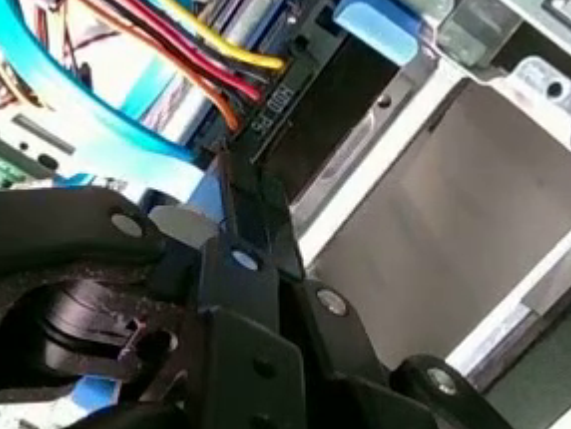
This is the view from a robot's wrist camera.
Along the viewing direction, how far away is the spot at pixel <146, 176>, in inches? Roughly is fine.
7 inches
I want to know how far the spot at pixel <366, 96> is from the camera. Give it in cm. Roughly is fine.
17 centimeters
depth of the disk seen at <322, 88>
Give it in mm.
166 millimeters
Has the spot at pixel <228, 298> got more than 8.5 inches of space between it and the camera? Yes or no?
no
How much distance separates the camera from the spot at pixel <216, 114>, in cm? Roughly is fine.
17 centimeters
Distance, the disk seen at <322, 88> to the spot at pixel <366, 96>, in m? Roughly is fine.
0.01 meters
